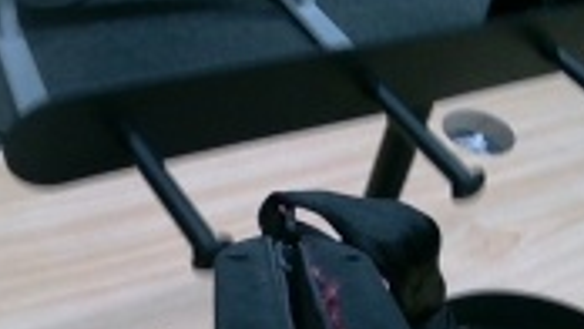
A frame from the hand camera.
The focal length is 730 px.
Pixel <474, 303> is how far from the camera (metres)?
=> approximately 0.355 m
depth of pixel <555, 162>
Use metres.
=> approximately 0.499 m
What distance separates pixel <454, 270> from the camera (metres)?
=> approximately 0.407 m
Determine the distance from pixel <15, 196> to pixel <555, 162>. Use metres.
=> approximately 0.342 m
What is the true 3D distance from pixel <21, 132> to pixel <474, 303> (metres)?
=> approximately 0.267 m
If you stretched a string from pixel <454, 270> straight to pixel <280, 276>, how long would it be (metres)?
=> approximately 0.321 m
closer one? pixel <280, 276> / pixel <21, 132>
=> pixel <280, 276>
